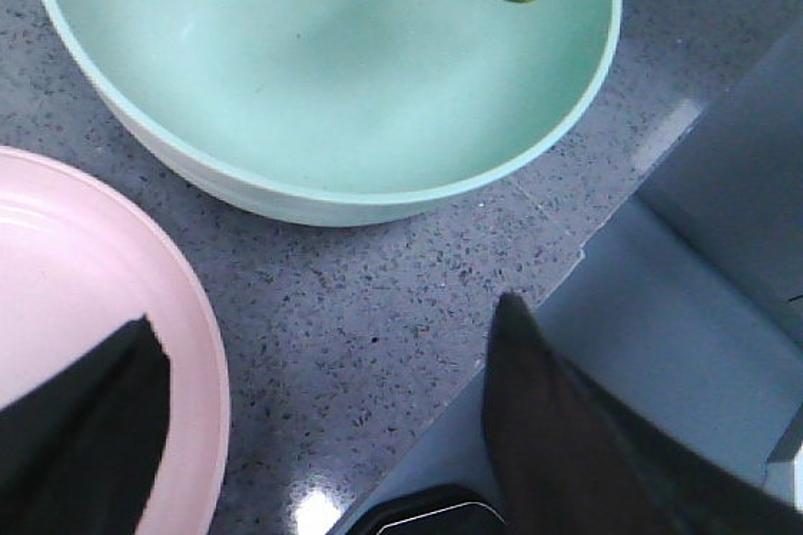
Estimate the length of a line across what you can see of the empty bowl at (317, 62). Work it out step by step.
Physical size ≈ 15.9 cm
Edges: (79, 66), (610, 66)
Size in the image = 610 - 79 = 531 px
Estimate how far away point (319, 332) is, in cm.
27.5
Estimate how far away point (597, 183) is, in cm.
32.6
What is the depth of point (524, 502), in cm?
10.0
